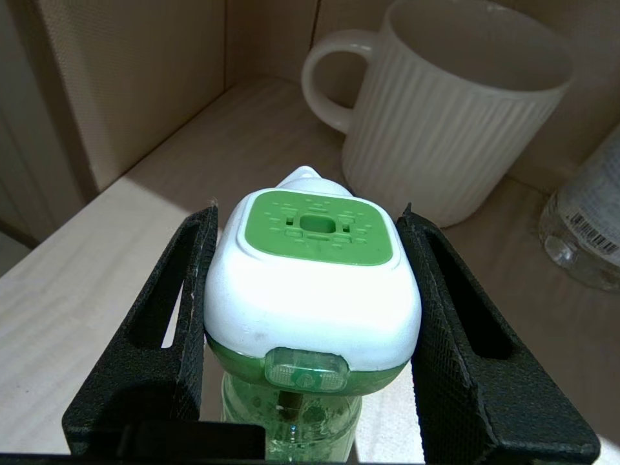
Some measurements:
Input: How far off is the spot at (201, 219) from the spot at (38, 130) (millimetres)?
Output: about 643 mm
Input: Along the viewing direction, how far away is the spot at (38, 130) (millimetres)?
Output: about 610 mm
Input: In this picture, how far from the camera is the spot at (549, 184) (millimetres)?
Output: about 283 mm
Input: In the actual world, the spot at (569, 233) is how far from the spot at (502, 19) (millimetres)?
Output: about 115 mm
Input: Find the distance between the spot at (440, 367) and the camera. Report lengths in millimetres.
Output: about 88 mm
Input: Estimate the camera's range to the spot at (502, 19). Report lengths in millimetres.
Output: about 215 mm
